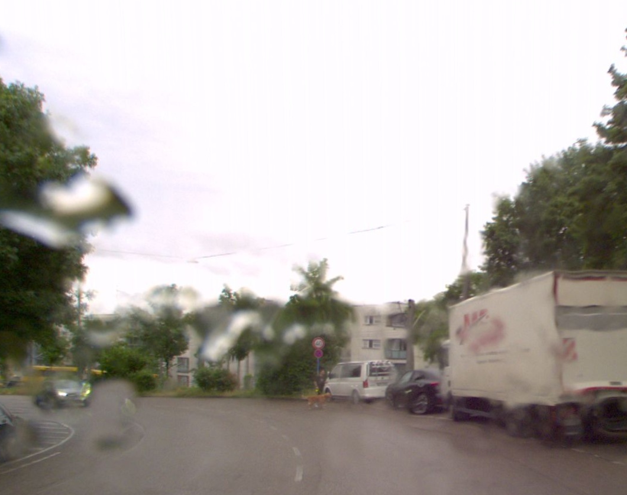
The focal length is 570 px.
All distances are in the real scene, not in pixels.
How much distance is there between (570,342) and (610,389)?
3.96ft

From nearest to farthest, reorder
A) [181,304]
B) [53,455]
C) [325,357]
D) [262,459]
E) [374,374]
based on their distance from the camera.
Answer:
1. [262,459]
2. [53,455]
3. [374,374]
4. [325,357]
5. [181,304]

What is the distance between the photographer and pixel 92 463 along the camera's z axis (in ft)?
40.6

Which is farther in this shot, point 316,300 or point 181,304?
point 181,304

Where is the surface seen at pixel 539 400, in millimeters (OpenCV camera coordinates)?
(4423, 2882, 10422)

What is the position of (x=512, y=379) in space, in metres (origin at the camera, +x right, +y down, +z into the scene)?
(4.30, 2.73, 11.70)

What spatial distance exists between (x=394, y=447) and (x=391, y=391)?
10746 mm

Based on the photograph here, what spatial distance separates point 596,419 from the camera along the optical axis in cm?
985

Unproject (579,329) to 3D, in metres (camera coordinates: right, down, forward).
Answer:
(5.01, 1.41, 10.09)

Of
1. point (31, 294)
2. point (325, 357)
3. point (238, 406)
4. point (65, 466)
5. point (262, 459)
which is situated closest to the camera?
point (262, 459)

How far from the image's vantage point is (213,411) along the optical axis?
27.1 m

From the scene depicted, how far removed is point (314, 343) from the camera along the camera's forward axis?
1203 inches

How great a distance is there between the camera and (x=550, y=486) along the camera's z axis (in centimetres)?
663

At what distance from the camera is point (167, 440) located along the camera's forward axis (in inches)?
639

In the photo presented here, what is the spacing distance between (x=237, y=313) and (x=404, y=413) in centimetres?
1986

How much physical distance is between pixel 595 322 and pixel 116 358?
44914mm

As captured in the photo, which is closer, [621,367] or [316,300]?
[621,367]

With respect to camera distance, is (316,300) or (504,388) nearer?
(504,388)

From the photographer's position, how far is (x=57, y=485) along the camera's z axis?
994 cm

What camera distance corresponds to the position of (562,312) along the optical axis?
10179 millimetres

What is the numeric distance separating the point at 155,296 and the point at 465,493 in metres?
40.0

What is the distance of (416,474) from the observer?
27.0 ft

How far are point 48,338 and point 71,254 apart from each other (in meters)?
7.59
